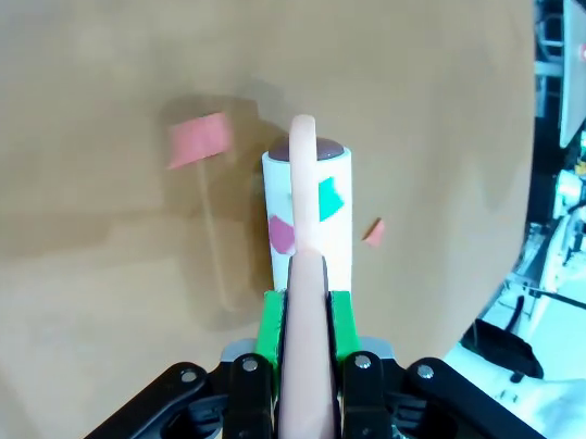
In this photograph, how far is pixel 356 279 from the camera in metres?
0.31

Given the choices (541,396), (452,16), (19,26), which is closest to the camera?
(19,26)

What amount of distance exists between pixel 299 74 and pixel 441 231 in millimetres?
262

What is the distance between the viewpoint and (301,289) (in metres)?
0.14

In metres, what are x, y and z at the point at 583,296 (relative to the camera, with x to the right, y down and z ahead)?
(3.027, 0.825, 3.283)

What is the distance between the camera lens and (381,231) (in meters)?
0.31

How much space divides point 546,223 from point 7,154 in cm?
182.2

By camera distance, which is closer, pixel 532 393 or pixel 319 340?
pixel 319 340

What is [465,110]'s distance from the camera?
38.3 cm

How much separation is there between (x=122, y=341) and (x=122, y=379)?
0.02 metres

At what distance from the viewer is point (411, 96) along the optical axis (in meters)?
0.30

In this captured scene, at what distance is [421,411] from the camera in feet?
0.31

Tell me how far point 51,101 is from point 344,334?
139mm

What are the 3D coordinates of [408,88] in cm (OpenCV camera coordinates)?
(9.3, -10.5, 29.6)

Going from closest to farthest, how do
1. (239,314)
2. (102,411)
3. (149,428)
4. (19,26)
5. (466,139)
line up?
(149,428) → (19,26) → (102,411) → (239,314) → (466,139)

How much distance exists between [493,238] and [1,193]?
1.979 feet

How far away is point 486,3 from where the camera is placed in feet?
1.23

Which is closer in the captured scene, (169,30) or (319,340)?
(319,340)

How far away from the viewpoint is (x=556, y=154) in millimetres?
1477

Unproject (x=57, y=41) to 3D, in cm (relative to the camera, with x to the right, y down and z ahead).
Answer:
(-9.4, -7.0, 12.5)

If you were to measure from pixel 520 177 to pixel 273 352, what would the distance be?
64.1 cm

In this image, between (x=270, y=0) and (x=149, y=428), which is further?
(x=270, y=0)

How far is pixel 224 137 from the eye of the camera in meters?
0.19
